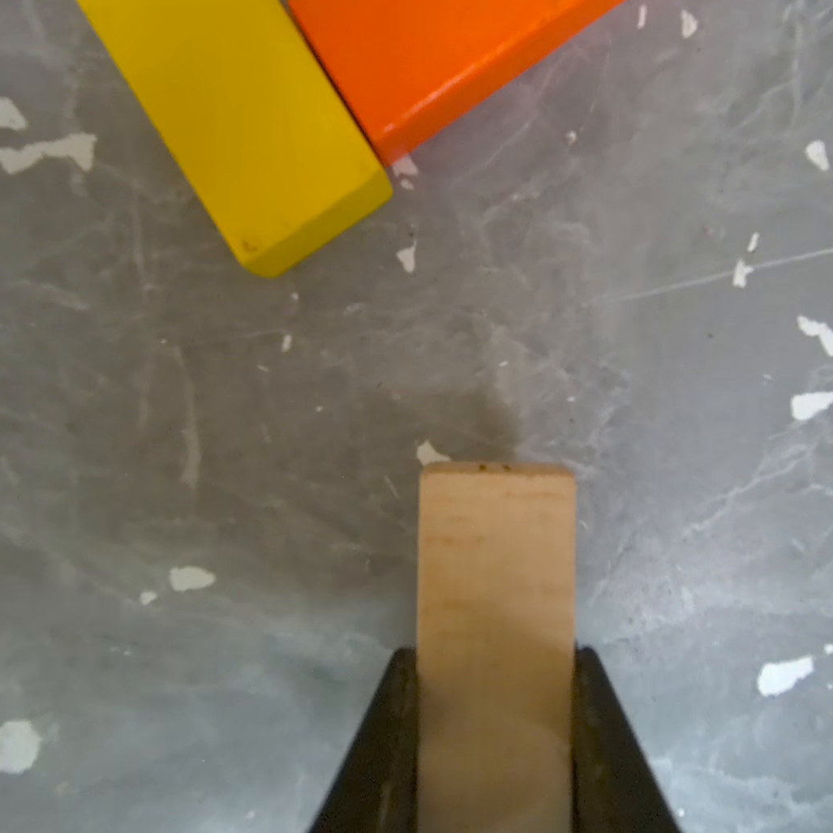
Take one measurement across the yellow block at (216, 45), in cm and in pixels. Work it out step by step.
Actual size ≈ 2.9 cm
Endpoints: (137, 95), (281, 6)
Size in the image = sqrt((281 - 137)^2 + (95 - 6)^2) = 169 px
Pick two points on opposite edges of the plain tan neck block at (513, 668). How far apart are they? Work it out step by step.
Actual size ≈ 2.4 cm
Endpoints: (417, 668), (571, 669)
Size in the image = sqrt((571 - 417)^2 + (669 - 668)^2) = 154 px
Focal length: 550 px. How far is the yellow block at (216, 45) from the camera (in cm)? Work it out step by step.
Distance = focal length * actual size / size in the image = 550 * 2.9 / 169 = 9.4 cm
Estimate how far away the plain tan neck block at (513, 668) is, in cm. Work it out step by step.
Distance = focal length * actual size / size in the image = 550 * 2.4 / 154 = 8.6 cm
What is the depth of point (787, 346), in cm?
11.4
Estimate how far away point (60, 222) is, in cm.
10.9
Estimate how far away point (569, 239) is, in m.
0.11
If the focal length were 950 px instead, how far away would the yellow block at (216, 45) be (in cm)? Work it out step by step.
Distance = focal length * actual size / size in the image = 950 * 2.9 / 169 = 16.3 cm
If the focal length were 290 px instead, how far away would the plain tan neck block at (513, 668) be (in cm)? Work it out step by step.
Distance = focal length * actual size / size in the image = 290 * 2.4 / 154 = 4.5 cm
